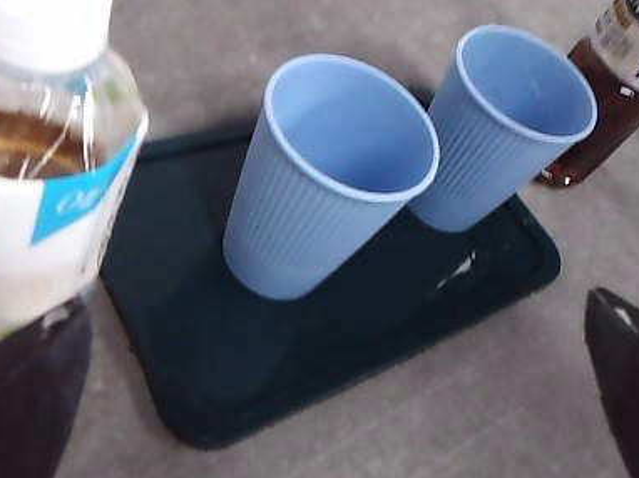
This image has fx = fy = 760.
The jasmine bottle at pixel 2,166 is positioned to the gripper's left.
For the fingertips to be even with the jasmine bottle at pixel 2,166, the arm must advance 65 mm.
